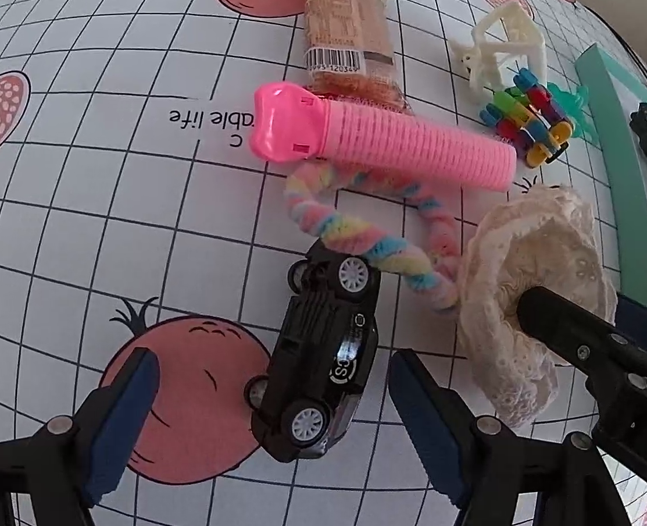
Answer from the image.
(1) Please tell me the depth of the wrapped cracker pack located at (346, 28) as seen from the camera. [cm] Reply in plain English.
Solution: Maybe 13 cm.
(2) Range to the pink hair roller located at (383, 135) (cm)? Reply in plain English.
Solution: About 12 cm.
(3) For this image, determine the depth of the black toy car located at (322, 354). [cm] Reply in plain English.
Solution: Roughly 10 cm from the viewpoint.
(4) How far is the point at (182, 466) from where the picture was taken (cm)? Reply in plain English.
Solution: Maybe 11 cm.
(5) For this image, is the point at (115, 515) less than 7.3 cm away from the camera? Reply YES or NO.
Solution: NO
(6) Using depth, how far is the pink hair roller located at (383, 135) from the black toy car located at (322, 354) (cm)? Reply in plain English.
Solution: Close to 8 cm.
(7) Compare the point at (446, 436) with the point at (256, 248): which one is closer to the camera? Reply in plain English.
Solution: I'd say the point at (446, 436).
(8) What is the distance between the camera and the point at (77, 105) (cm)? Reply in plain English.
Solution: That's 12 cm.
